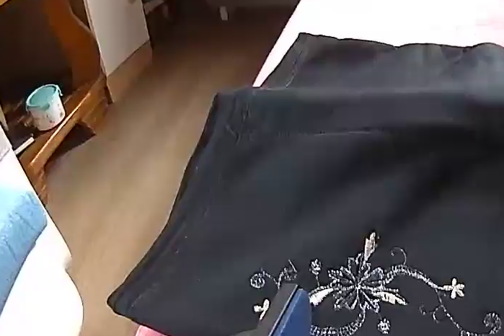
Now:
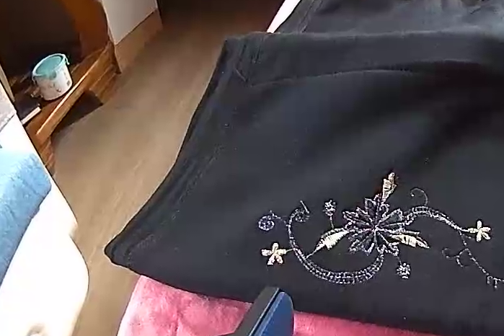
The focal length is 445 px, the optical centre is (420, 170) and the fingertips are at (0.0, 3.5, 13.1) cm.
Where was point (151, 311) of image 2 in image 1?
out of view
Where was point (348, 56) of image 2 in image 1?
[333, 115]
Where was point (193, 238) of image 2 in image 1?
[190, 292]
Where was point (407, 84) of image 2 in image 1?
[390, 142]
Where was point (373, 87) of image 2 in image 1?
[356, 148]
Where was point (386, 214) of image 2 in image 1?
[367, 273]
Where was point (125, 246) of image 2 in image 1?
[126, 298]
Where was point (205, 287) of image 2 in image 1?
out of view
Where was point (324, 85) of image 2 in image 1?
[310, 144]
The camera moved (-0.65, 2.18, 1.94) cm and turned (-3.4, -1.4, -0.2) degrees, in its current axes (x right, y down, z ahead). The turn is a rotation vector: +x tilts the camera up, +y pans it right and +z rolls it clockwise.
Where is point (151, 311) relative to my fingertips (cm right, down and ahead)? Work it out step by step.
Match in image 1: out of view, so can't triangulate
Depth by eye ≈ 21.7 cm
Right of the camera ≈ -15.8 cm
Down from the camera ≈ 8.3 cm
From the fingertips = (right, down, depth) − fingertips = (-15.8, 8.3, 21.7) − (0.0, 3.5, 13.1) = (-15.8, 4.8, 8.6) cm
If I closed now, would that point be between the fingertips? no
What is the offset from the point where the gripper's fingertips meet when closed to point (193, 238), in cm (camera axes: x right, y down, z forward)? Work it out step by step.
Match in image 1: (190, 292)
Lens distortion: too large to triangulate
Depth by eye ≈ 23.6 cm
Right of the camera ≈ -13.4 cm
Down from the camera ≈ 4.0 cm
From the fingertips = (right, down, depth) − fingertips = (-13.4, 4.0, 23.6) − (0.0, 3.5, 13.1) = (-13.4, 0.5, 10.5) cm
If I closed now, would that point be between the fingertips? no
